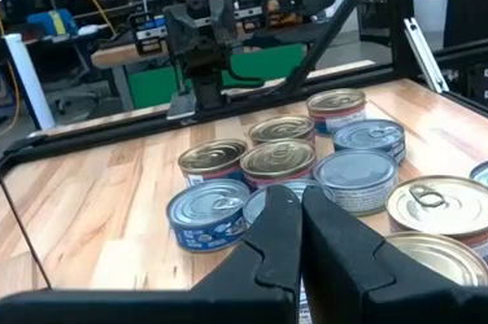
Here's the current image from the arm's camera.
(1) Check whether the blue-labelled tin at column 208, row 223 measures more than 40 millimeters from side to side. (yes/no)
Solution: yes
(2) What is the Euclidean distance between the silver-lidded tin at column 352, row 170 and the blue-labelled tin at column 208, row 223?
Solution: approx. 137 millimeters
